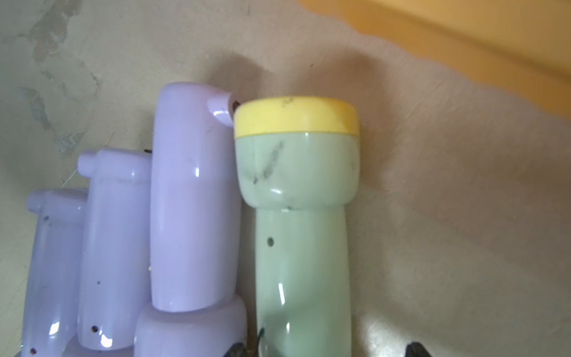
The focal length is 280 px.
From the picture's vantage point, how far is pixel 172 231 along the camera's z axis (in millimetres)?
124

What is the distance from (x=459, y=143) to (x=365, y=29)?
0.197 feet

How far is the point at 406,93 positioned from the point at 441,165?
0.031 meters

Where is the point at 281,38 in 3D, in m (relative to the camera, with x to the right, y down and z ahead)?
(-0.001, -0.062, 0.142)

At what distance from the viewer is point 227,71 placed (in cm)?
15.6

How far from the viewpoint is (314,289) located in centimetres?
10.0

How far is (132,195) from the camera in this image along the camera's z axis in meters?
0.143

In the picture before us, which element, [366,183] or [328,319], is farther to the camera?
[366,183]

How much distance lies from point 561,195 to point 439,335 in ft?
0.224

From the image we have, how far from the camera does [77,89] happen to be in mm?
209

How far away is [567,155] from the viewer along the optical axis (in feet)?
0.290

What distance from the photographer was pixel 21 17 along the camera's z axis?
0.773ft

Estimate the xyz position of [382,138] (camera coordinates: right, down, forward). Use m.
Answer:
(0.042, -0.016, 0.119)

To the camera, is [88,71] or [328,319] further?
[88,71]

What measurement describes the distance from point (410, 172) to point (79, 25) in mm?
221

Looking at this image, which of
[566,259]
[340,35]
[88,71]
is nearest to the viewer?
[566,259]

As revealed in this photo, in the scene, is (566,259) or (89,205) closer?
(566,259)

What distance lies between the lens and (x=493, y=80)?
0.099 m

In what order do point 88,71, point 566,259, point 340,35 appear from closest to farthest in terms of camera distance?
point 566,259
point 340,35
point 88,71

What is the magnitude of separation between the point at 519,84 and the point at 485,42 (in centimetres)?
1.9

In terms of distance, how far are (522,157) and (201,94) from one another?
12.8 cm

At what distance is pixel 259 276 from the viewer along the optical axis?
10.7cm

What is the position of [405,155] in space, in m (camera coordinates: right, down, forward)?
(0.051, -0.009, 0.114)
